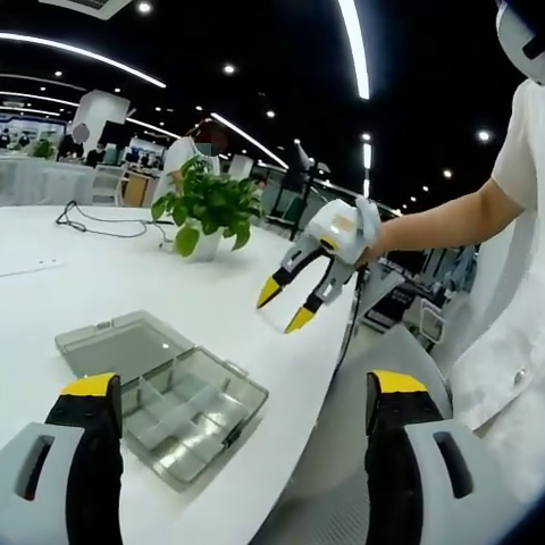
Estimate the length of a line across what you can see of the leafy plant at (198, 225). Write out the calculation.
Actual size ≈ 27.5 cm
Edges: (184, 256), (223, 175)
Size in the image = √((223 − 184)² + (256 − 175)²) = 90 px
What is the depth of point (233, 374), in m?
0.29
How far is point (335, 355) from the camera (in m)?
0.48
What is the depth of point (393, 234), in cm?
30.5
